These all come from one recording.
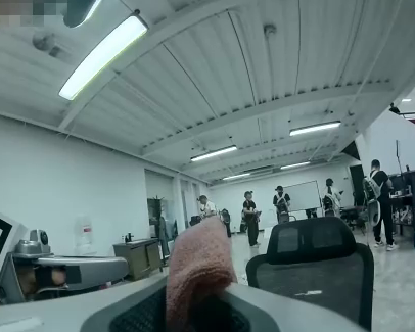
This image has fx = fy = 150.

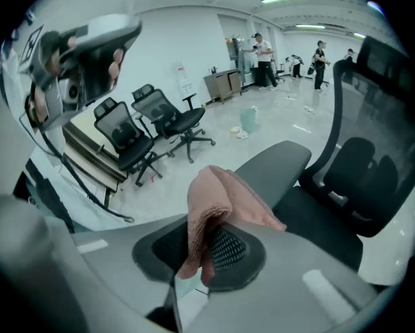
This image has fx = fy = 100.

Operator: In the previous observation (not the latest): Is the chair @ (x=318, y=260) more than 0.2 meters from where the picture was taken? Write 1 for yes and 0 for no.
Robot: 1
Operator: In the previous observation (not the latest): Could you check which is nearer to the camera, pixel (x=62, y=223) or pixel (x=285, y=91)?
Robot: pixel (x=62, y=223)
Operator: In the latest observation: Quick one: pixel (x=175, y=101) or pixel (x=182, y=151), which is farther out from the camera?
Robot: pixel (x=175, y=101)
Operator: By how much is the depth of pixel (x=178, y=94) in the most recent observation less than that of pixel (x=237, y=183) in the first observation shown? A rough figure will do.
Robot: 3.7 meters
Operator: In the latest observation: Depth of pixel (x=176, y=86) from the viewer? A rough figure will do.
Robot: around 2.0 meters
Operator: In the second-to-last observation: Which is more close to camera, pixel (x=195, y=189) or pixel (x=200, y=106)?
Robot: pixel (x=200, y=106)
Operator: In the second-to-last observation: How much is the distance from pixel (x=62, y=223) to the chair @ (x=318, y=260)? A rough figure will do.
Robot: around 3.0 meters
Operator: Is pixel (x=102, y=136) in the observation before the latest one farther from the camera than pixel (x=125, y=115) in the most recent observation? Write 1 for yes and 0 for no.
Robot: 1
